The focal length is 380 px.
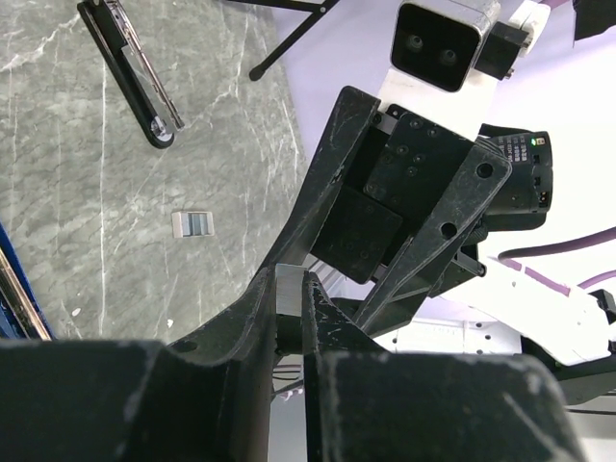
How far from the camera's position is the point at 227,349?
0.074 m

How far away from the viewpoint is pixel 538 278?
0.361 meters

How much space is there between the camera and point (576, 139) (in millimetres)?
599

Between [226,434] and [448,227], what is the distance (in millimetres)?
149

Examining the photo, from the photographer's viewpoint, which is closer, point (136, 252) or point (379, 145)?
point (379, 145)

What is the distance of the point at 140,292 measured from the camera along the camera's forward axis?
38.9 cm

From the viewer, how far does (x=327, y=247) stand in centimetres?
22.7

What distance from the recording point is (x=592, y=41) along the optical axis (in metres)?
0.553

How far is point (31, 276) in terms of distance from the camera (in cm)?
30.1

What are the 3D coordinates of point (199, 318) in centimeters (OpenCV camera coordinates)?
(-13.1, 10.4, 46.0)

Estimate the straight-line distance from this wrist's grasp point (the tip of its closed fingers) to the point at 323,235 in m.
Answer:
0.080

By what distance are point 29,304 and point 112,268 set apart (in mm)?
93

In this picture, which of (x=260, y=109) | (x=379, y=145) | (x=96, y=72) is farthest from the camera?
(x=260, y=109)

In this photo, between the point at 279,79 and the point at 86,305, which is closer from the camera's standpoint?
the point at 86,305

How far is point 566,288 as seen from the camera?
37.3cm

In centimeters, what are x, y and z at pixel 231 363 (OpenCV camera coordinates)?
(-1.2, 2.1, 6.1)

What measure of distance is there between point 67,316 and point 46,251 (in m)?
0.058

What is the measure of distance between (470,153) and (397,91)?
5.6 centimetres

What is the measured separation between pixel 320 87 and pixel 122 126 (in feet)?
1.463

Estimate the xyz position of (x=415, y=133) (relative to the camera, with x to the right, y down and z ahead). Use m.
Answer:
(0.056, -0.052, 0.194)

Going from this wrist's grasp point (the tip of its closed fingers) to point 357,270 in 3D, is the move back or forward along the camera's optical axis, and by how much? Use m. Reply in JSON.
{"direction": "forward", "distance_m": 0.075}

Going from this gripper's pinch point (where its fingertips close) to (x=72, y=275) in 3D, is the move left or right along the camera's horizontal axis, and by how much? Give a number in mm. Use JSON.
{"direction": "left", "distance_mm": 201}

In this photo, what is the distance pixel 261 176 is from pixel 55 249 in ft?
1.107

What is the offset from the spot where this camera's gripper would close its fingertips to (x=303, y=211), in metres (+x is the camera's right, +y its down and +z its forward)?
(0.004, -0.028, 0.034)

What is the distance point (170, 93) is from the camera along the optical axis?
0.452m

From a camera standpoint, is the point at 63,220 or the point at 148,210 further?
the point at 148,210

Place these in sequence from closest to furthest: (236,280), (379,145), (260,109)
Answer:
(379,145) → (236,280) → (260,109)
